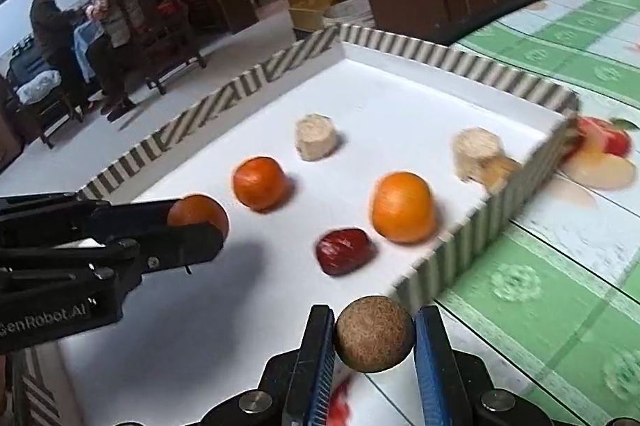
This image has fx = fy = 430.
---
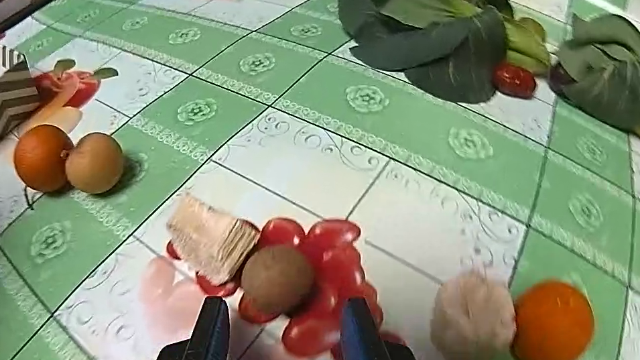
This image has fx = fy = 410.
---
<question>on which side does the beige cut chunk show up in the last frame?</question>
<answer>left</answer>
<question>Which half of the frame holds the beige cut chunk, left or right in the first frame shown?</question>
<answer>right</answer>
